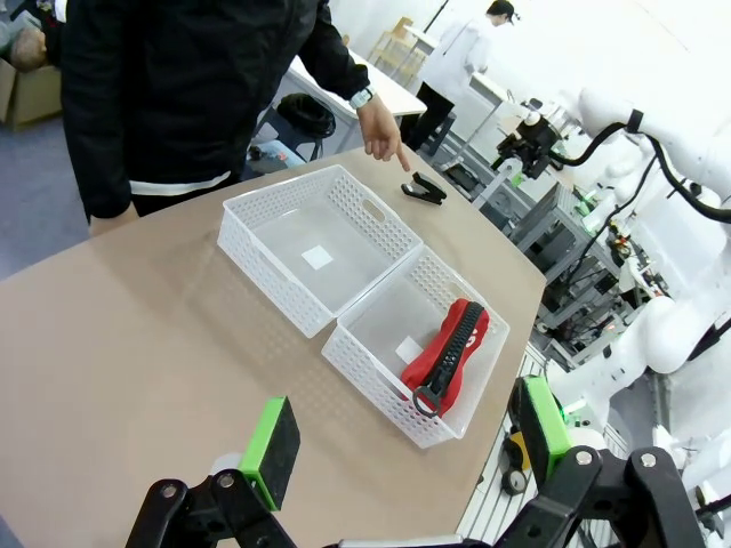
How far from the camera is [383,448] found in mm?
500

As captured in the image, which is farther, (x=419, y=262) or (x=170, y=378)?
(x=419, y=262)

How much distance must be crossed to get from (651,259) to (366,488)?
270.4 centimetres

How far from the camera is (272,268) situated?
518 millimetres

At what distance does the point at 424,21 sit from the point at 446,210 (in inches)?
122.37

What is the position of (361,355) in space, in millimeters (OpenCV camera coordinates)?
(-5, 91, 496)

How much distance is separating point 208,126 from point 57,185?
1.44m

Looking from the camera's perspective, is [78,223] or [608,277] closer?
[78,223]

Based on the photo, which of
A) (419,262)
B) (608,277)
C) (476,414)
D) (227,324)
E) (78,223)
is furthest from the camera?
(608,277)

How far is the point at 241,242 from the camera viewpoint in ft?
1.73

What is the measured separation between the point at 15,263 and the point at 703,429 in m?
4.11

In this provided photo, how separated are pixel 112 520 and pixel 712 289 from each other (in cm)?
103.2

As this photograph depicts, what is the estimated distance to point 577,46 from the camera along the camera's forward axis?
2.77 m

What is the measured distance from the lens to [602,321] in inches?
97.73

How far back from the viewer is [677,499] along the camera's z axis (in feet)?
0.20

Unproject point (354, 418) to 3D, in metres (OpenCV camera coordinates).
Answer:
(-0.014, 0.175, 0.507)

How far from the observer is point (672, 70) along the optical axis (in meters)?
2.43

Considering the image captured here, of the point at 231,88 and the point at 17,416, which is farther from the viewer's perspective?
the point at 231,88

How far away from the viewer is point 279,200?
63.0 cm

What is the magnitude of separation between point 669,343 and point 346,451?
68.4 cm

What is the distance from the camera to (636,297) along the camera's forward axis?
2154 mm

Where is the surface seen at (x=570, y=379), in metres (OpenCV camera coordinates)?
(0.510, 0.247, 0.929)

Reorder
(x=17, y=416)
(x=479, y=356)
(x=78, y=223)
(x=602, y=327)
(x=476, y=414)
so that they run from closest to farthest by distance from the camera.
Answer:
(x=17, y=416) → (x=476, y=414) → (x=479, y=356) → (x=78, y=223) → (x=602, y=327)
